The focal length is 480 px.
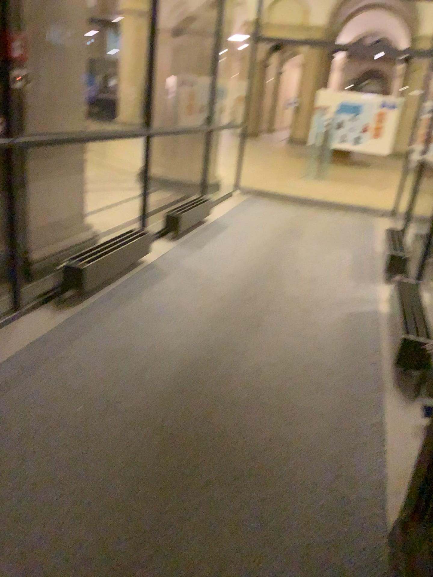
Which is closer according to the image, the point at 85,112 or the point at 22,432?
the point at 22,432

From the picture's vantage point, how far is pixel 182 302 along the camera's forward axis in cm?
378

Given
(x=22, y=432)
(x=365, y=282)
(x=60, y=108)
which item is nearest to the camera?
(x=22, y=432)

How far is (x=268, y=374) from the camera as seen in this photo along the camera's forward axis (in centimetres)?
291

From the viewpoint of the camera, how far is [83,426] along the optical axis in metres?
2.28

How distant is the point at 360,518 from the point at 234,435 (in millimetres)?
673

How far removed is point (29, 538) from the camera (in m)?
1.69

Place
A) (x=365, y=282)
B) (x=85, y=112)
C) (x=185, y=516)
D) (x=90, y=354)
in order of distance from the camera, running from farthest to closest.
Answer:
(x=365, y=282) > (x=85, y=112) > (x=90, y=354) > (x=185, y=516)

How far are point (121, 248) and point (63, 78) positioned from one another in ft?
4.63

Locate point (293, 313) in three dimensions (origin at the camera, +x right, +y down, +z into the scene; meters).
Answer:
(0.61, 0.25, 3.79)

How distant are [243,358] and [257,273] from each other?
1641 mm

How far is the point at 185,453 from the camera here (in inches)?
86.2

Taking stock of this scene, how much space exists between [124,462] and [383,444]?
1.28 meters

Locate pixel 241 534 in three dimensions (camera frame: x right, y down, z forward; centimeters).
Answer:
(10, 95, 181)

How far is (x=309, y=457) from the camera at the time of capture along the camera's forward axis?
2258 millimetres

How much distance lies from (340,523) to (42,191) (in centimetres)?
316

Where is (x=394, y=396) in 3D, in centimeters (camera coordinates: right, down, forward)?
(105, 67, 281)

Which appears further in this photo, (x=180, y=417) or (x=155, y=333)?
(x=155, y=333)

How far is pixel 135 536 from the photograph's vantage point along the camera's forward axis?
1.74 m

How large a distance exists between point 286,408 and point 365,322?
1.45 m

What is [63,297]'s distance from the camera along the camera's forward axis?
3572 mm

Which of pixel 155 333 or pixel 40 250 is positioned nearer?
pixel 155 333

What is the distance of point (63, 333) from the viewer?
121 inches
